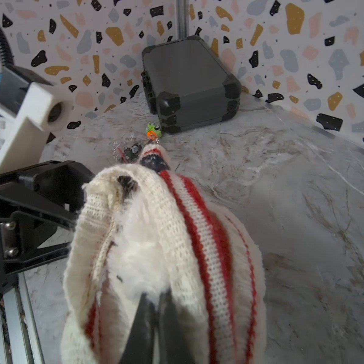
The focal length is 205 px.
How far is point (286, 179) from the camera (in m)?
0.437
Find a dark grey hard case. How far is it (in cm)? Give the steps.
Pixel: (191, 91)
Edges: (145, 94), (230, 72)
Size in pixels = √((230 − 145)² + (94 − 72)²) = 88 px
Actual size ≈ 23.4 cm
Distance = focal length × actual size / size in pixels = 205 × 23.4 / 88 = 54.5 cm
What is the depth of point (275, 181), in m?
0.438
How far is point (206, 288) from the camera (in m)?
0.082
